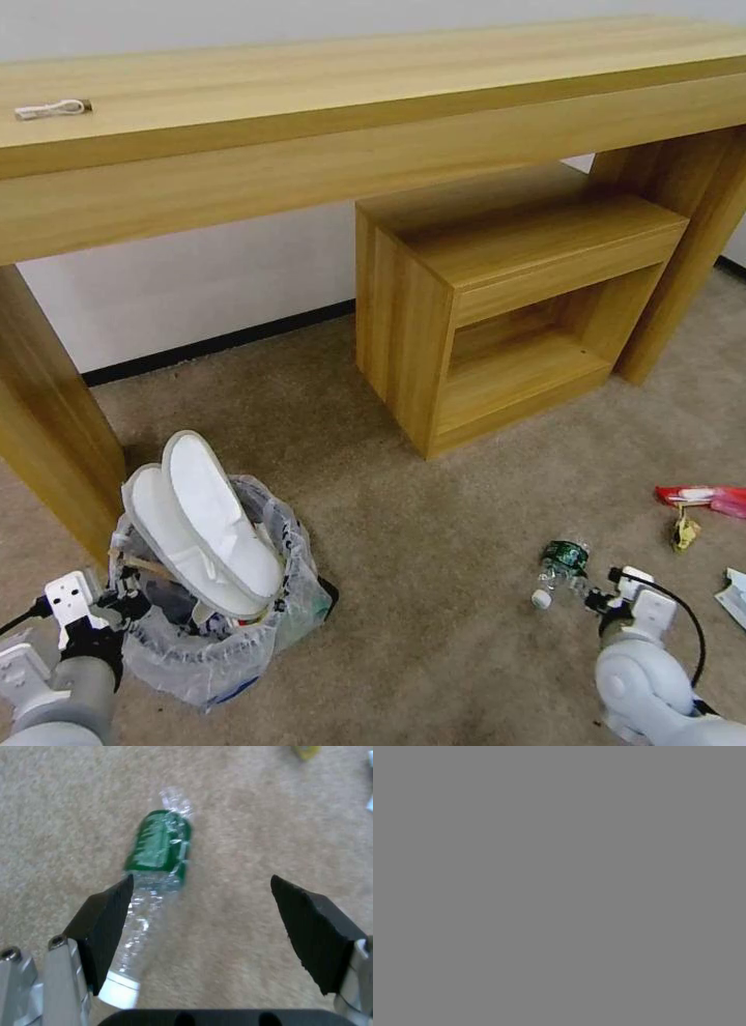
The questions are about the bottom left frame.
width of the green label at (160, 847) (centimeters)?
6.1 centimeters
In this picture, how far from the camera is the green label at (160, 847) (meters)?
0.202 meters
